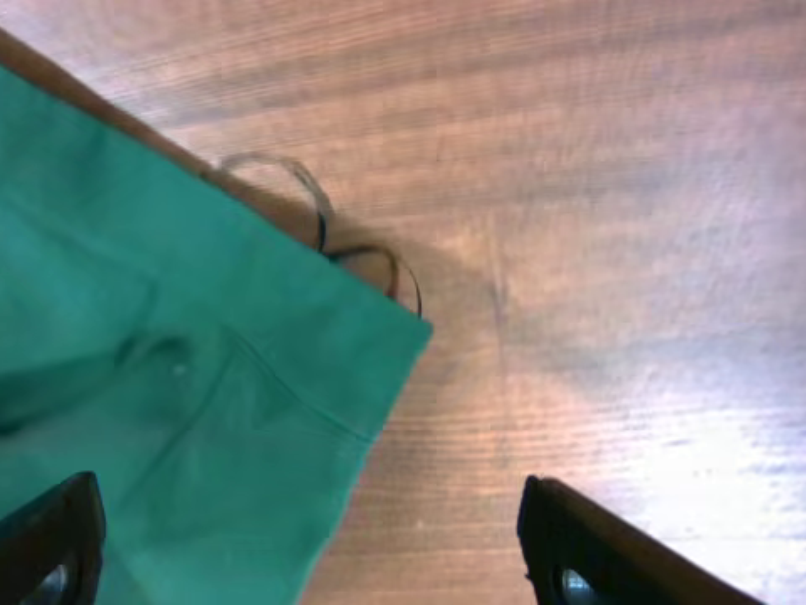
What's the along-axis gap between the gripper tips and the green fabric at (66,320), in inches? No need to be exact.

4 in more.

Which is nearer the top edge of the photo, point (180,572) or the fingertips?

The fingertips are nearer the top of the photo than point (180,572).

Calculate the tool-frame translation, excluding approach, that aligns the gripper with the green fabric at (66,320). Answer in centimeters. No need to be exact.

Shift 10 cm left and 2 cm down.

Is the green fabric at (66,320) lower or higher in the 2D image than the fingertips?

The green fabric at (66,320) is higher in the 2D image.

